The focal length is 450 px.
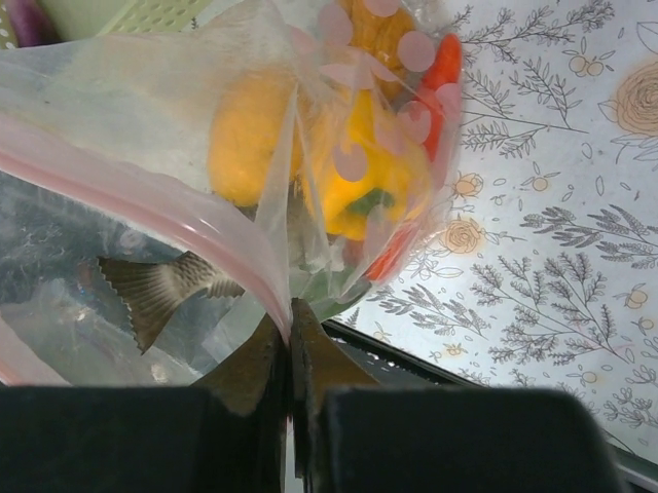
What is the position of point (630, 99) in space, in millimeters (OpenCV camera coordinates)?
(184, -90, 286)

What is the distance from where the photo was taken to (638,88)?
28.3cm

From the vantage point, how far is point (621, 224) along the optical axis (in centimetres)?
30.6

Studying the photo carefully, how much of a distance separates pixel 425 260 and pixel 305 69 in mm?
228

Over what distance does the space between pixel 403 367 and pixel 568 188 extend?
0.195 m

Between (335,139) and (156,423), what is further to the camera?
(335,139)

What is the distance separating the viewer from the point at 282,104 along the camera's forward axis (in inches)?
6.05

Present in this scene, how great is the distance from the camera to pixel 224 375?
8.1 cm

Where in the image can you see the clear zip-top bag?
(161,205)

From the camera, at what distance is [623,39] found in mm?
279

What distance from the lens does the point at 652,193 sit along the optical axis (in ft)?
0.968

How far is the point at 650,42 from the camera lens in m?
0.275

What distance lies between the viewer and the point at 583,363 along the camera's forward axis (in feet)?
1.114

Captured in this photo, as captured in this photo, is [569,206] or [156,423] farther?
[569,206]

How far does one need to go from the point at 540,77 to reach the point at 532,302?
0.158 metres

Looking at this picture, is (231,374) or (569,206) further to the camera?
(569,206)

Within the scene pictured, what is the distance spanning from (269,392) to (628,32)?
31.6cm

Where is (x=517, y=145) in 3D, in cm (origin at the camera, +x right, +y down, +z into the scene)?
(12.9, -7.0, 31.6)
